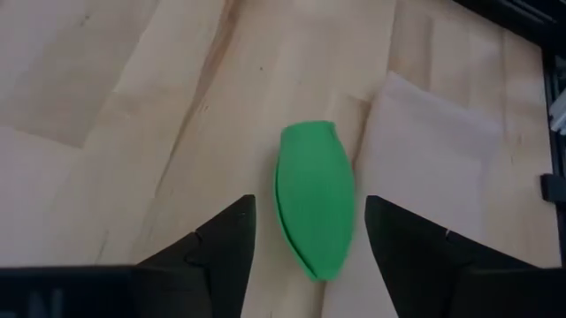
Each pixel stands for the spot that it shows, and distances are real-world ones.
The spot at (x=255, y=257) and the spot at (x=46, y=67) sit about 168 mm from each other.
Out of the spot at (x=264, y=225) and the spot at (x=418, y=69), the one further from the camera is the spot at (x=418, y=69).
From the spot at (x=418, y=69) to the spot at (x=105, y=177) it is 262 mm.
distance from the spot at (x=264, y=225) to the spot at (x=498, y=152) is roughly 232 mm
